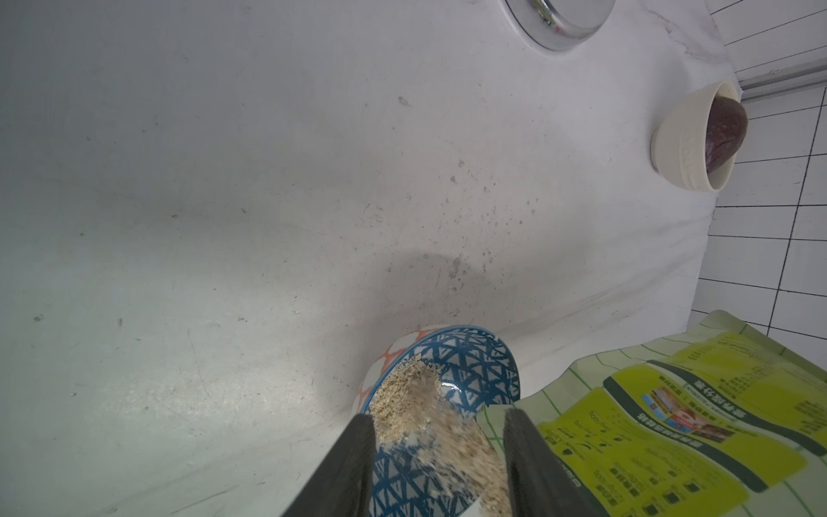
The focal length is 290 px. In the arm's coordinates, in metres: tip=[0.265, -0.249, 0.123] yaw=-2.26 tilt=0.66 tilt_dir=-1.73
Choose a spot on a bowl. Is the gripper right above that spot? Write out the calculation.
Bowl: at (472, 358)
Going straight down, the gripper lands at: (334, 324)
Offset right in the picture ≈ 0.090 m
Offset up in the picture ≈ -0.034 m
Picture right, in the arm's axes = (cos(yaw), sin(yaw)) = (cos(-2.26), sin(-2.26)) = (-0.636, -0.772)
Picture up, in the arm's axes = (-sin(yaw), cos(yaw)) = (0.772, -0.636)
Move = offset right · picture right + offset up · picture up = 0.090 · (-0.636, -0.772) + (-0.034) · (0.772, -0.636) = (-0.083, -0.048) m
Target = tip + move = (0.265, -0.249) + (-0.083, -0.048) = (0.182, -0.297) m
Length of the move = √((-0.083)² + (-0.048)²) = 0.096 m
Lined up (within 0.02 m)? 0.096 ≥ 0.02, so no
